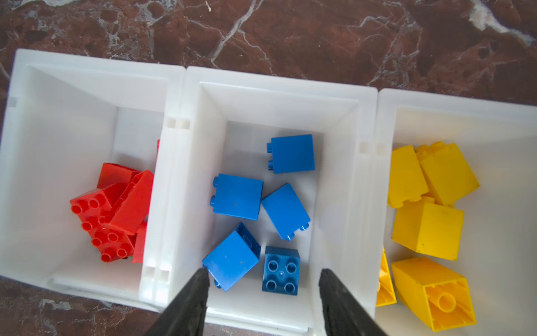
### What is the vertical displacement of the yellow lego @ x=433, y=292 from the gripper axis in the gripper's own frame, in inches? Answer in a sentence.
Aligning the fingers with the yellow lego @ x=433, y=292, as seen in the wrist camera, takes a vertical move of 2.2 in down.

### What left-right shift would put the TCP in line with the yellow brick @ x=428, y=225, in inches? Answer in a sentence.
Relative to the jaws, the side-to-side position of the yellow brick @ x=428, y=225 is 5.3 in right.

### I need the distance between the fingertips and the blue brick @ x=233, y=258. In inches, please. Answer in a sentence.
The distance separating the blue brick @ x=233, y=258 from the fingertips is 2.8 in.

### The yellow lego @ x=433, y=292 - right of the hand or not? True or false?
True

### How far should I advance the hand so its fingertips are level with the yellow brick @ x=428, y=225, in inches? Answer in a sentence.
The along-axis distance from the fingertips to the yellow brick @ x=428, y=225 works out to 2.1 in.

